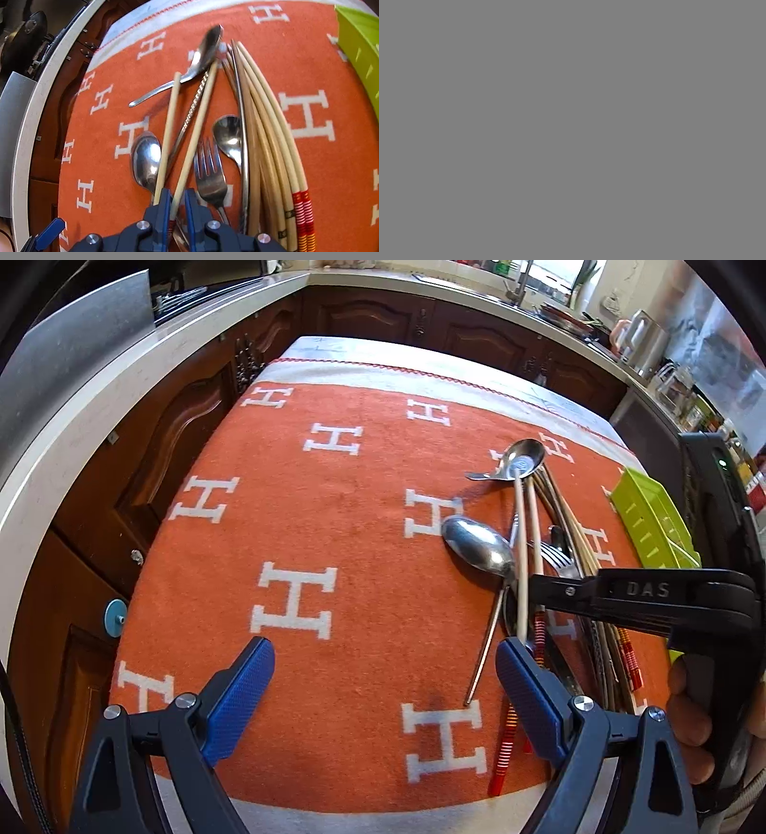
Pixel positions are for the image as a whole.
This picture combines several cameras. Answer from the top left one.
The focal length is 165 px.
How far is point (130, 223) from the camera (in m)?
0.15
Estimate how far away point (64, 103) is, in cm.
34.4
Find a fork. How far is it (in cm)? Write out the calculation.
Location: (210, 171)
Opposite edges: (196, 185), (225, 180)
Size in the image = √((225 - 196)² + (185 - 180)²) = 29 px
Actual size ≈ 2.0 cm
Depth = focal length · actual size / size in the image = 165 · 2.0 / 29 = 11.4 cm
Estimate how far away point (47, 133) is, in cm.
30.1
